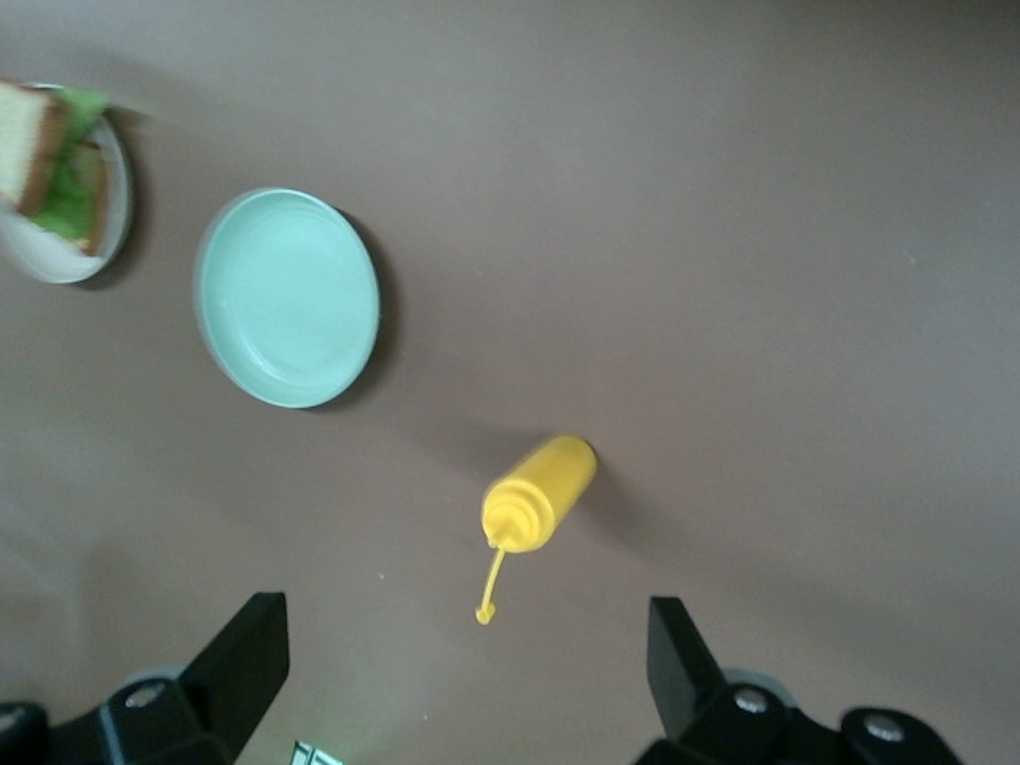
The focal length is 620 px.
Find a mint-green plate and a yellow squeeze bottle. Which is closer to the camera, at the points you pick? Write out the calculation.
Mint-green plate: at (284, 278), depth: about 58.4 cm
Yellow squeeze bottle: at (533, 498), depth: about 38.5 cm
Depths: 38.5 < 58.4
Closer: yellow squeeze bottle
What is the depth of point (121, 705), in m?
0.102
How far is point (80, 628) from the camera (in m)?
0.786
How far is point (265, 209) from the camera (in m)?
0.566
